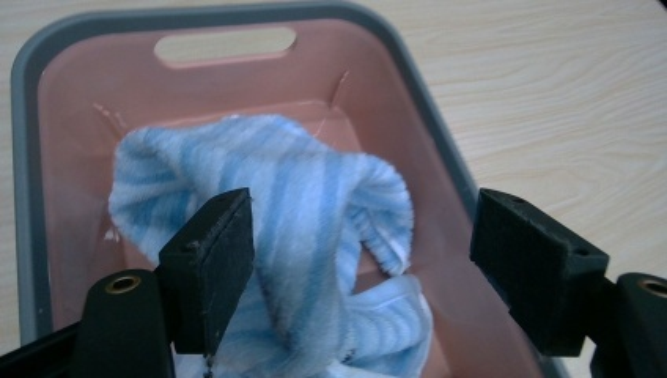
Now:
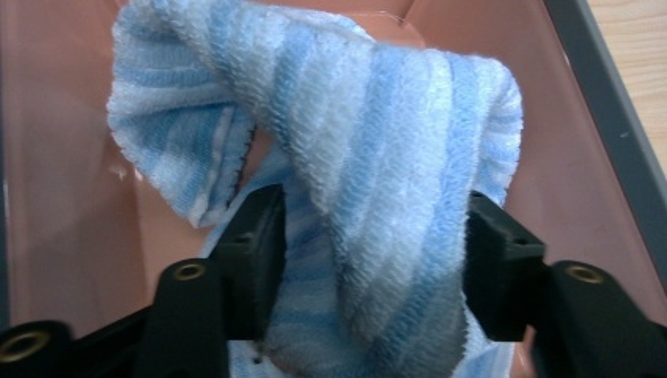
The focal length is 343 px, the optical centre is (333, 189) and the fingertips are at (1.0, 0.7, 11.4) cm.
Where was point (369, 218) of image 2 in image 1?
[275, 262]
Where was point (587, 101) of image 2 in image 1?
[444, 166]
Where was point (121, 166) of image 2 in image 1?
[117, 240]
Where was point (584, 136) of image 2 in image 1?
[447, 189]
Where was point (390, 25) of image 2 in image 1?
[321, 110]
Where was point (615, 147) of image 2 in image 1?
[463, 197]
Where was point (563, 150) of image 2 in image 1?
[439, 199]
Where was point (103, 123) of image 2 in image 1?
[103, 209]
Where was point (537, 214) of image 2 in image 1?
[440, 243]
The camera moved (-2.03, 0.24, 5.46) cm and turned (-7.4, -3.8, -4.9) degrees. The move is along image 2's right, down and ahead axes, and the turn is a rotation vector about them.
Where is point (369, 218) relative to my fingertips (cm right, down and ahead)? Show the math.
In image 1: (275, 262)
Lens distortion: small
Without the rotation = (275, 262) rotated by (7.4, 3.8, 4.9) degrees = (295, 212)
Parallax in x = 295 - 369 = -74 px
Pixels from centre = 295 - 333 = -38 px
Depth = (focal length * move right - pixels from centre * move ahead) / parallax = (343 * (-2.03) - (-38) * 5.46) / (-74) = (-696.29 - (-207.48)) / (-74) = -488.81 / (-74) = 6.6 cm
Right of the camera = (x - centre x) * depth / focal length = (369 - 333) * 6.6 / 343 = 0.7 cm
Down from the camera = (y - centre y) * depth / focal length = (218 - 189) * 6.6 / 343 = 0.6 cm
Offset = (right, down, depth) - fingertips = (0.7, 0.6, 6.6) - (1.0, 0.7, 11.4) = (-0.3, -0.1, -4.8) cm
If I closed now, would that point be between the fingertips? maybe
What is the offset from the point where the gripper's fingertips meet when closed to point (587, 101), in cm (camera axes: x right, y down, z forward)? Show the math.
In image 1: (444, 166)
Lens distortion: small
Without the rotation = (444, 166) rotated by (7.4, 3.8, 4.9) degrees = (475, 131)
Parallax in x = 475 - 587 = -112 px
Pixels from centre = 475 - 333 = 142 px
Depth = (focal length * move right - pixels from centre * move ahead) / parallax = (343 * (-2.03) - 142 * 5.46) / (-112) = (-696.29 - 775.32) / (-112) = -1471.61 / (-112) = 13.1 cm
Right of the camera = (x - centre x) * depth / focal length = (587 - 333) * 13.1 / 343 = 9.7 cm
Down from the camera = (y - centre y) * depth / focal length = (101 - 189) * 13.1 / 343 = -3.4 cm
Offset = (right, down, depth) - fingertips = (9.7, -3.4, 13.1) - (1.0, 0.7, 11.4) = (8.7, -4.1, 1.7) cm
If I closed now, would that point be between the fingertips? no
